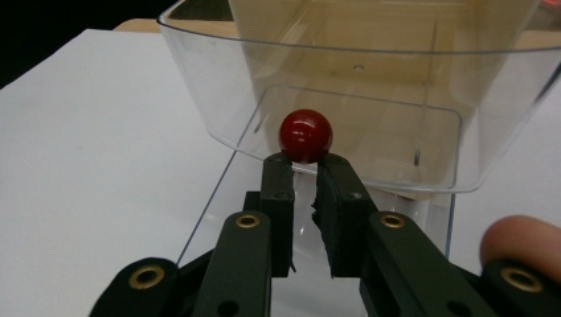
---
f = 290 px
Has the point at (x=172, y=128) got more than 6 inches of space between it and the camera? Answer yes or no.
Yes.
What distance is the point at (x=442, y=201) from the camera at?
8.6 inches.
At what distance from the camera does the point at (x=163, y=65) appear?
16.9 inches.
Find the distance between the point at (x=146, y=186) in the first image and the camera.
11.0 inches.
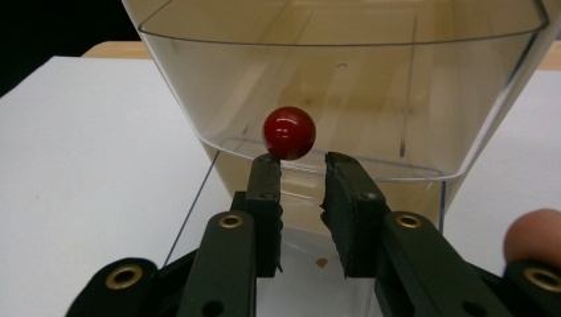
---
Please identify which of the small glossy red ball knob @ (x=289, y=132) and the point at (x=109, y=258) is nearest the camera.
The small glossy red ball knob @ (x=289, y=132).
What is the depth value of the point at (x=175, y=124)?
13.3 inches.
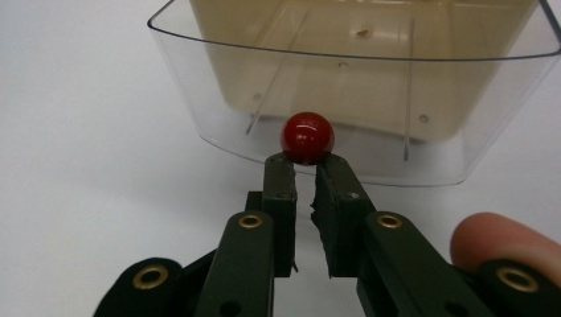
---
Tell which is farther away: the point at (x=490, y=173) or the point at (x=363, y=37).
The point at (x=363, y=37).
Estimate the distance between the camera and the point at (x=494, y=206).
5.6 inches.
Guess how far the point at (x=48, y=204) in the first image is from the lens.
11.3 inches.
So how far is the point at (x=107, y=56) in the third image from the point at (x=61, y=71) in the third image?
1.7 inches.
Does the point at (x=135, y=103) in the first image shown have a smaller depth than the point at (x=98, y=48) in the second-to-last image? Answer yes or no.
Yes.
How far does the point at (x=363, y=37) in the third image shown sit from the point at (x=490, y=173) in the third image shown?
5.8 inches.
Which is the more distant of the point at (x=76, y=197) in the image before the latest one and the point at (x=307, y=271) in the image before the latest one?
The point at (x=76, y=197) in the image before the latest one.
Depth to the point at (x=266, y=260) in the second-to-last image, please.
3.1 inches.
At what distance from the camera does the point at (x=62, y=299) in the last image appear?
5.7 inches.
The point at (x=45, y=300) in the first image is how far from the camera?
8.8 inches.
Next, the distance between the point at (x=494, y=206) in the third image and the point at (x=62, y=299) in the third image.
8.7 inches.
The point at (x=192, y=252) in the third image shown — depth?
5.8 inches.
